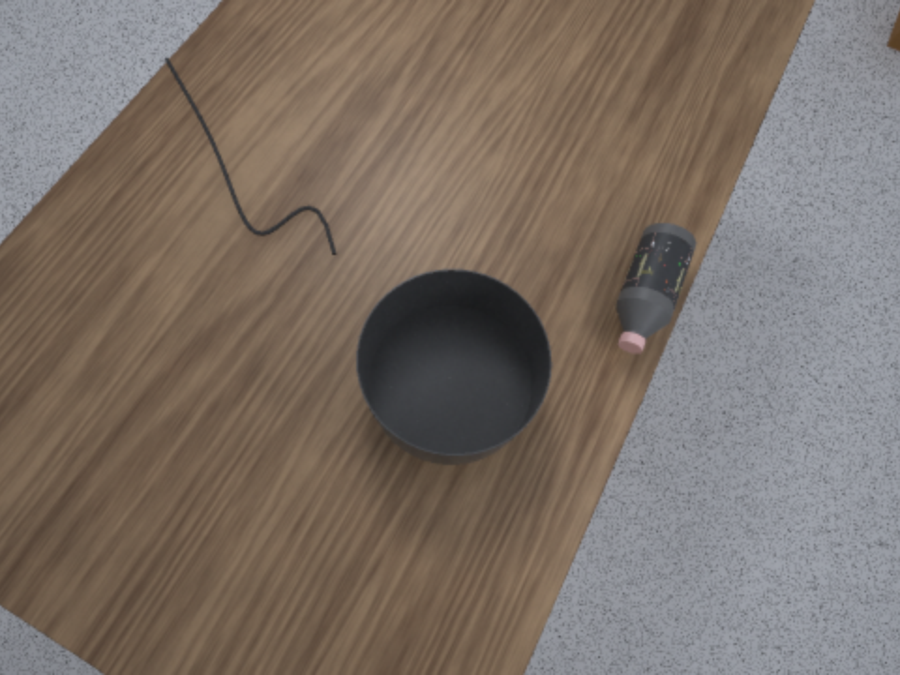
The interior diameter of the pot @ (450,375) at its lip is 8 inches.
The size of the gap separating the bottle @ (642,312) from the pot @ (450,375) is 4 inches.
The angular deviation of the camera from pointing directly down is 20 deg.
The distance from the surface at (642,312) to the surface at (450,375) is 10 inches.
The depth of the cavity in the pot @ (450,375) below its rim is 4 inches.
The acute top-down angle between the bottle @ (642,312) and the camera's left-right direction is 66 deg.
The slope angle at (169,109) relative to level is 0 deg.
